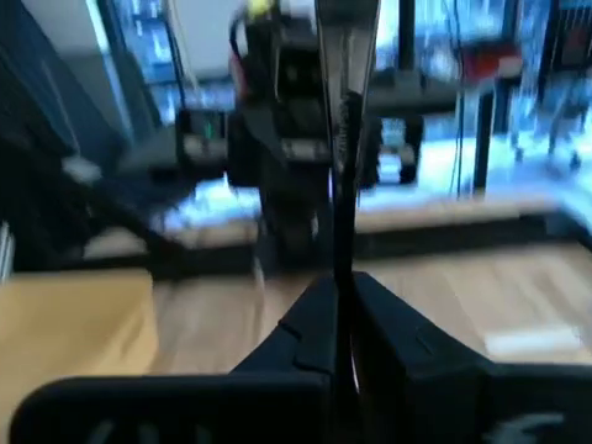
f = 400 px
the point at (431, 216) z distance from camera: 601 millimeters
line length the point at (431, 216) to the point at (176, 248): 373 millimeters
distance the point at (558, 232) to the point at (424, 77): 490 millimeters
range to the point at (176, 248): 542 millimeters
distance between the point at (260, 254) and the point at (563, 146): 3357 millimeters
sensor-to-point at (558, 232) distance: 519 millimeters
